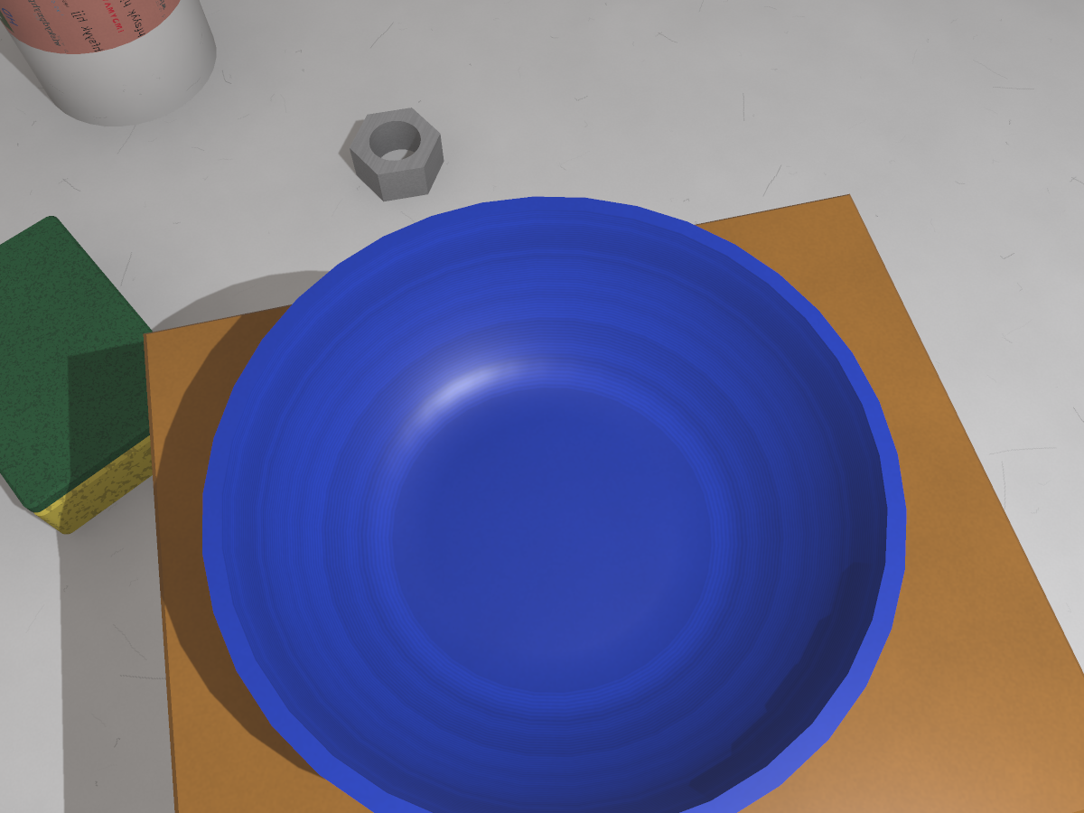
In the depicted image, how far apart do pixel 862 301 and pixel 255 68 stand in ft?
1.05

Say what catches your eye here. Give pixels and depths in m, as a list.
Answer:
- nut (394, 137): 0.392 m
- bowl (554, 518): 0.177 m

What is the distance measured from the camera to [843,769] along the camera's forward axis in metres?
0.16

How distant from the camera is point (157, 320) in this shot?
1.183 ft

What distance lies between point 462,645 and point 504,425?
44 millimetres

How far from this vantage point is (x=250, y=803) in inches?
6.23

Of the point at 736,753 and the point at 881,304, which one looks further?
the point at 881,304

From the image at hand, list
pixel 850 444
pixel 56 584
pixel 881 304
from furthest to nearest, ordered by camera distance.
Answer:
1. pixel 56 584
2. pixel 881 304
3. pixel 850 444

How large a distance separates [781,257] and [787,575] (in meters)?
0.08

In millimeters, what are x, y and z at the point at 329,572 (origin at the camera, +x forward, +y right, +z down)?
(164, -37, 29)

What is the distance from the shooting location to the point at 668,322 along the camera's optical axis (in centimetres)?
18.2

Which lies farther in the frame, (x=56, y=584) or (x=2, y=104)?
(x=2, y=104)

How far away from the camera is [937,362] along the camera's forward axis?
35.4 centimetres

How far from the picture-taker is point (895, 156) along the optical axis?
15.69 inches

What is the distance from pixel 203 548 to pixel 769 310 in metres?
0.10

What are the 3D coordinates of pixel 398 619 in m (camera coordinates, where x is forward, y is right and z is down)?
(0.166, -0.025, 0.038)

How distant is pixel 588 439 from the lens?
0.18m

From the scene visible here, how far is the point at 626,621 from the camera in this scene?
168 millimetres
